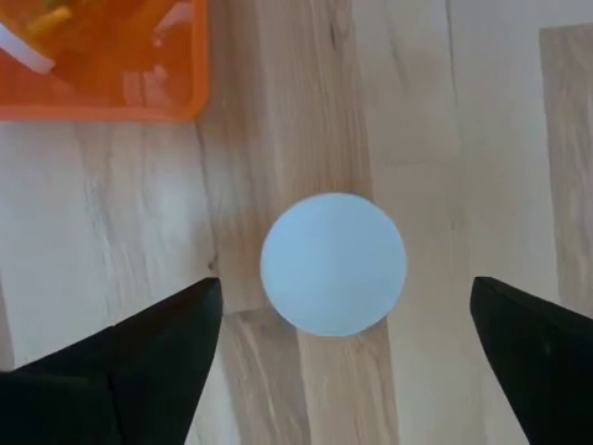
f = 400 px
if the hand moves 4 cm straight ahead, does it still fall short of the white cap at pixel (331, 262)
no

